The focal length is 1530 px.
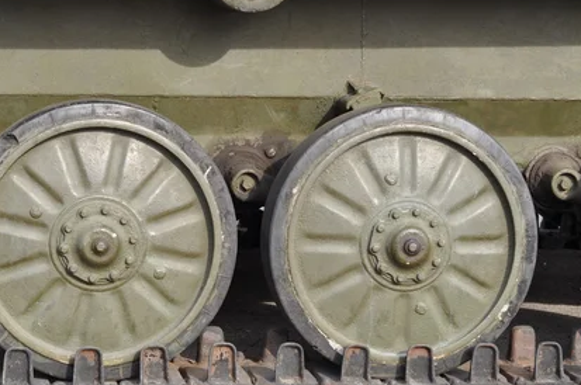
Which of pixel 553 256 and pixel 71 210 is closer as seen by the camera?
pixel 71 210

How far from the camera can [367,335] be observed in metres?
5.61

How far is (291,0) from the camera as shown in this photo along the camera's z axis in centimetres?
580

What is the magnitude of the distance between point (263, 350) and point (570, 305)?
6.82 feet

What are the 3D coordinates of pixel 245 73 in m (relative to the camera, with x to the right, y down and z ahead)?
(-0.17, -0.45, 5.81)

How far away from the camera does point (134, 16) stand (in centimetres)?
570

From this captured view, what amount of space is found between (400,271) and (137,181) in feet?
3.30

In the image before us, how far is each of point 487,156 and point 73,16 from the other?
1.61 metres

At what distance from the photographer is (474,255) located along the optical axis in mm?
5636

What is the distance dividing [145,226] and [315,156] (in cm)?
66

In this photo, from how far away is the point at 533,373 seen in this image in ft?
18.3

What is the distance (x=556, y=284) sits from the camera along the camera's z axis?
7.63 m

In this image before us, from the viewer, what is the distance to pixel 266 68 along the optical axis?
5823mm

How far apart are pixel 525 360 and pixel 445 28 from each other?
130 centimetres

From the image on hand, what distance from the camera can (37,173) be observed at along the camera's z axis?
5404 mm

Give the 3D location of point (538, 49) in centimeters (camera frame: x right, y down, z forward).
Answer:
(96, -55, 596)

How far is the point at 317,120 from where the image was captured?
19.4ft

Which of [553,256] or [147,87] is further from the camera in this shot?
[553,256]

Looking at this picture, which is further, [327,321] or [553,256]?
[553,256]

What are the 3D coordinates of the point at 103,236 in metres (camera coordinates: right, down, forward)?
(-0.66, 0.16, 5.40)

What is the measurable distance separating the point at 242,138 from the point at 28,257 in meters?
1.00
